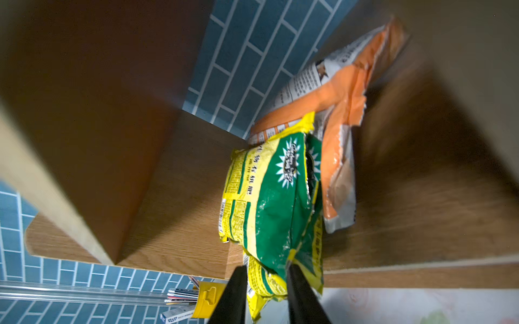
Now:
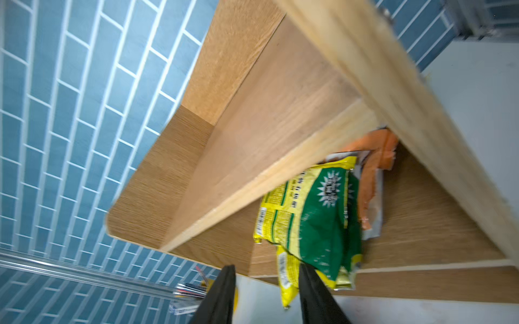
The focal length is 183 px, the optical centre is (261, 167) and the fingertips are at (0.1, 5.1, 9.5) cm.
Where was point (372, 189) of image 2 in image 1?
[338, 157]
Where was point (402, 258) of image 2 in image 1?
[387, 254]
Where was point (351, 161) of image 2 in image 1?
[310, 120]
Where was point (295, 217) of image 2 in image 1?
[251, 206]
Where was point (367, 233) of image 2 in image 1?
[332, 223]
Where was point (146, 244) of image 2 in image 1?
[85, 260]
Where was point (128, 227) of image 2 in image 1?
[58, 242]
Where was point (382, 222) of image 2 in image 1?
[355, 203]
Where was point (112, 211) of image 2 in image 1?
[33, 226]
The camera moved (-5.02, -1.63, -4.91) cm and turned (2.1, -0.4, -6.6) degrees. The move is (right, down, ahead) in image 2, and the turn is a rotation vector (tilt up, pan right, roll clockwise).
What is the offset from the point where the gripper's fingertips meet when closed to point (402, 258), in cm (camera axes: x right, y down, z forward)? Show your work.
Same point in image 1: (387, 254)
Lens distortion: small
Corrected for the turn = (387, 254) rotated by (-2.1, 0.4, 6.6) degrees = (380, 277)
Parallax in x = 380 - 402 = -22 px
Pixels from centre = 380 - 261 = 119 px
Depth = (focal length * move right - pixels from centre * move ahead) / parallax = (183 * (-5.02) - 119 * (-4.91)) / (-22) = (-918.66 - (-584.29)) / (-22) = -334.37 / (-22) = 15.2 cm
Right of the camera: about 11.8 cm
Down from the camera: about 7.1 cm
From the fingertips = (right, down, depth) - fingertips = (11.8, 7.1, 15.2) - (0.1, 5.1, 9.5) = (11.7, 2.0, 5.7) cm
Would the fingertips close on that exact spot? no
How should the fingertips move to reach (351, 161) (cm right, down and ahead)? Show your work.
Same point in image 1: (310, 120)
Lens distortion: small
Corrected for the turn = (310, 120) rotated by (-2.1, 0.4, 6.6) degrees = (316, 133)
Parallax in x = 316 - 351 = -35 px
Pixels from centre = 316 - 261 = 55 px
Depth = (focal length * move right - pixels from centre * move ahead) / parallax = (183 * (-5.02) - 55 * (-4.91)) / (-35) = (-918.66 - (-270.05)) / (-35) = -648.61 / (-35) = 18.5 cm
Right of the camera = (x - centre x) * depth / focal length = (351 - 261) * 18.5 / 183 = 9.1 cm
Down from the camera = (y - centre y) * depth / focal length = (161 - 167) * 18.5 / 183 = -0.6 cm
From the fingertips = (right, down, depth) - fingertips = (9.1, -0.6, 18.5) - (0.1, 5.1, 9.5) = (9.0, -5.7, 9.0) cm
Would the fingertips close on that exact spot? no
